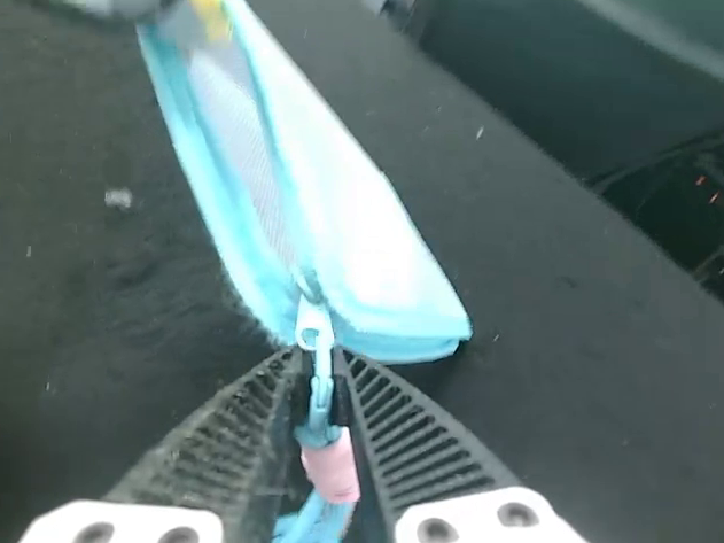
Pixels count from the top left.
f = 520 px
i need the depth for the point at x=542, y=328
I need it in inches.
Approximately 13.2in.
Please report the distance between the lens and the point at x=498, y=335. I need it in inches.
Approximately 12.5in.
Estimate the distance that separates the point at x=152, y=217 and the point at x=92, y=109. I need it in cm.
Roughly 9.8cm.
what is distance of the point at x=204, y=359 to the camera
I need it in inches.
Maybe 9.6in.
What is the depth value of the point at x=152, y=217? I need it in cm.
The point at x=152, y=217 sits about 28.7cm away.
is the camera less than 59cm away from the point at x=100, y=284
yes
